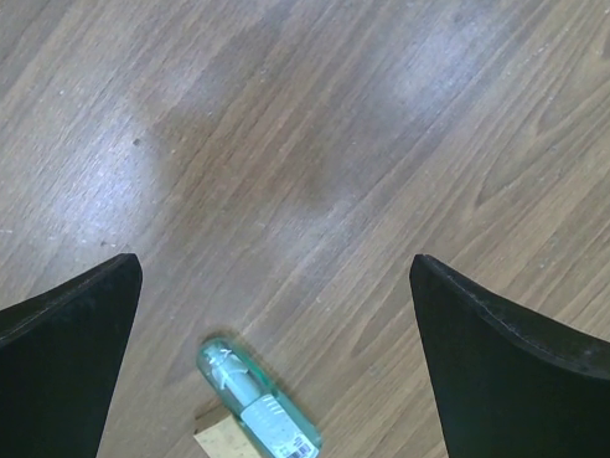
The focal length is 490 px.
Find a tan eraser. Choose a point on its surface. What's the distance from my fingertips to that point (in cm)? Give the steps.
Where the fingertips would meet: pixel (273, 266), depth ≈ 14.9 cm
Tan eraser: pixel (221, 435), depth ≈ 23.9 cm
Forward = object depth - fingertip depth = 23.9 - 14.9 = 9.0 cm
Right of the fingertips ≈ -3.0 cm
Down from the fingertips ≈ 9.5 cm
Total distance = √(forward² + right² + down²) = √(9.0² + (-3.0)² + 9.5²) = 13.4 cm
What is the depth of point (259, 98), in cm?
21.3
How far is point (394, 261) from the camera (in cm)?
24.1
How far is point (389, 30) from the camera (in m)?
0.212
